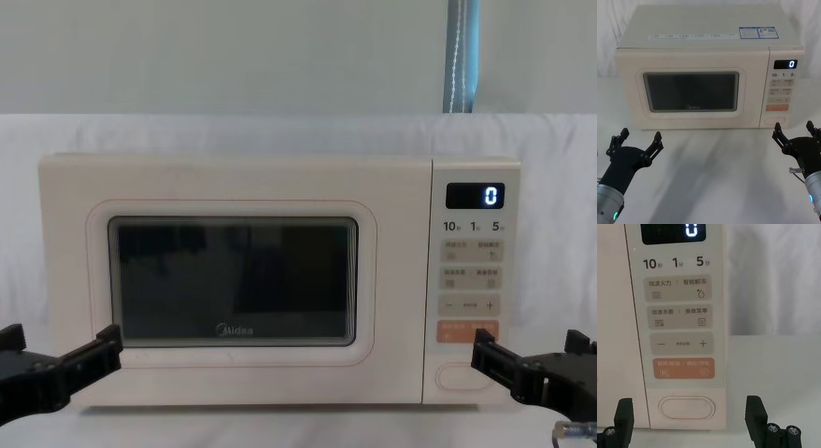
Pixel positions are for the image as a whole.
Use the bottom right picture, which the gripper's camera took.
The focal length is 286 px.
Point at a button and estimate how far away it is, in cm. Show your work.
Pixel: (687, 407)
Endpoints: (658, 407), (715, 407)
Apparent span = 715 - 658 = 57 px
True span ≈ 5.7 cm
Distance = focal length · true span / apparent span = 286 · 5.7 / 57 = 28.6 cm
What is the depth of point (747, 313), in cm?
60.3
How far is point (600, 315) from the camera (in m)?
0.264
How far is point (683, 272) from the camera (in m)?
0.241
